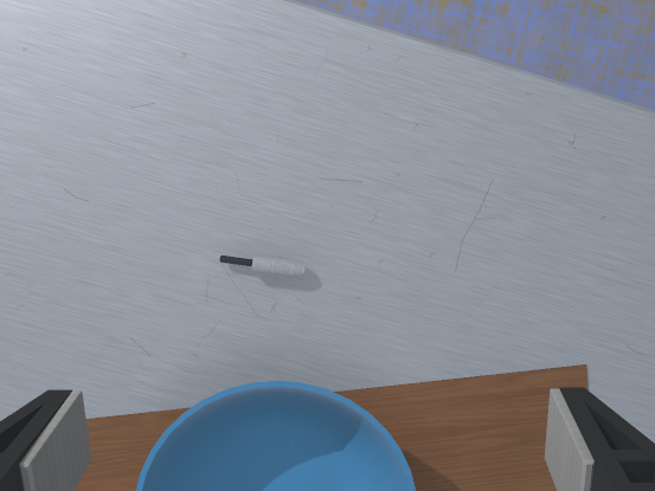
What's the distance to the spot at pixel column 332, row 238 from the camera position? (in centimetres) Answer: 42.2 cm
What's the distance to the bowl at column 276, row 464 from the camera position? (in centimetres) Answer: 43.5 cm
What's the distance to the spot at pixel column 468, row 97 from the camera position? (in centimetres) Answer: 41.0 cm
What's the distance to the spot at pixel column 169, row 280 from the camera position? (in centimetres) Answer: 42.6 cm
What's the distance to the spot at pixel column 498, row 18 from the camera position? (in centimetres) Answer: 109.1 cm
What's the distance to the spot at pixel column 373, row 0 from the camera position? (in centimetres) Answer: 108.9 cm
